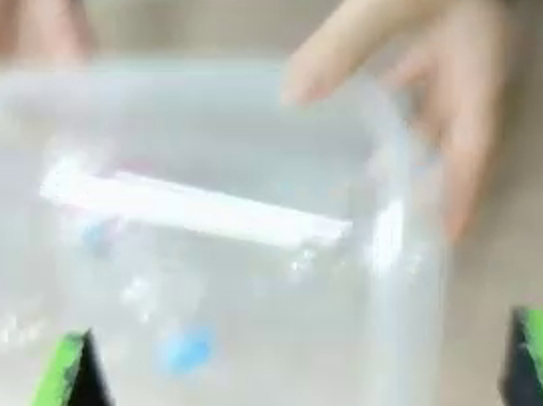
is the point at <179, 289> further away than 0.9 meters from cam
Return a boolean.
False
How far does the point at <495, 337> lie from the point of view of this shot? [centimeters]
Estimated at 39.4 centimeters.
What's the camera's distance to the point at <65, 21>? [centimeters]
Roughly 45.3 centimeters from the viewpoint.
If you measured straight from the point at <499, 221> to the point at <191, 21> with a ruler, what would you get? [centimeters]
My estimate is 28.7 centimeters.
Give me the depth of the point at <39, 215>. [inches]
Roughly 18.4 inches from the viewpoint.
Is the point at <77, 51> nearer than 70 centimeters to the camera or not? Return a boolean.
True
